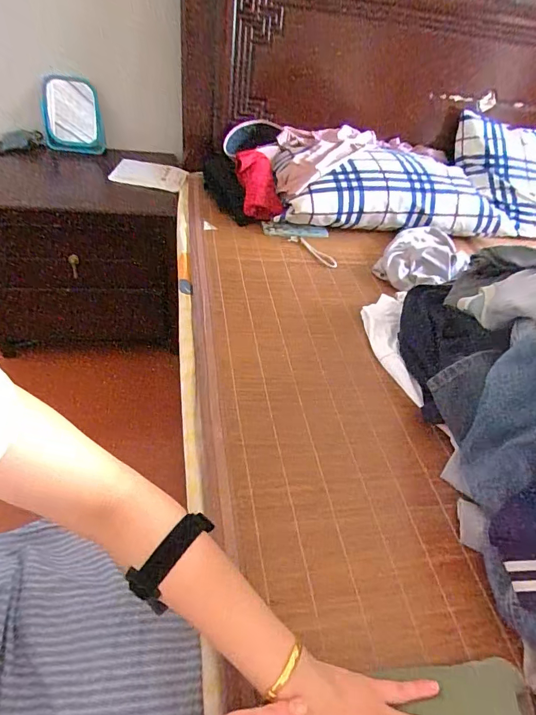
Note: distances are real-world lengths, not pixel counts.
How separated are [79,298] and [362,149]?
860mm

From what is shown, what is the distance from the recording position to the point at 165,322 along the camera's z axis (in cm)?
123.2

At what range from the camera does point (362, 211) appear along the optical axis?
995 mm

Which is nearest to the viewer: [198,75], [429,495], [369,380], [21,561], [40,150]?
[21,561]

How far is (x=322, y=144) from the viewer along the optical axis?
1.085 metres

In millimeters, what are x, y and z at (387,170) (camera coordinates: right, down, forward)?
(295, -462, 1013)

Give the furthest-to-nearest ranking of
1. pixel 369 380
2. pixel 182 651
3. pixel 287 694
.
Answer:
pixel 369 380
pixel 182 651
pixel 287 694

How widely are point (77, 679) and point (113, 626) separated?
48 millimetres

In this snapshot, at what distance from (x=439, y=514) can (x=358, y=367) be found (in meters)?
0.261

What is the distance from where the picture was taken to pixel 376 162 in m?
1.025

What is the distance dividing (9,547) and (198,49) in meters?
1.526

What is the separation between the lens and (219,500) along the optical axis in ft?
1.648

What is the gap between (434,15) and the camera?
95.3cm

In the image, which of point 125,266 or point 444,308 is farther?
point 125,266

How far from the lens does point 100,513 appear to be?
0.337m

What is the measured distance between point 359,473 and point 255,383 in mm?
208

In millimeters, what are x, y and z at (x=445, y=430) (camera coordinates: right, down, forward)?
(266, 109, 616)

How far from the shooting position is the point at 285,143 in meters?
1.115

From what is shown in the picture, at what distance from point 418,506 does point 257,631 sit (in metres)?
0.278

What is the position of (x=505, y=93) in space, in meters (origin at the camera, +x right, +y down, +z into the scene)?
(0.699, -0.777, 1.210)

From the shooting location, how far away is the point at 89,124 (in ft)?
7.877

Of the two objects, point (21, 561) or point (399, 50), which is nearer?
point (21, 561)
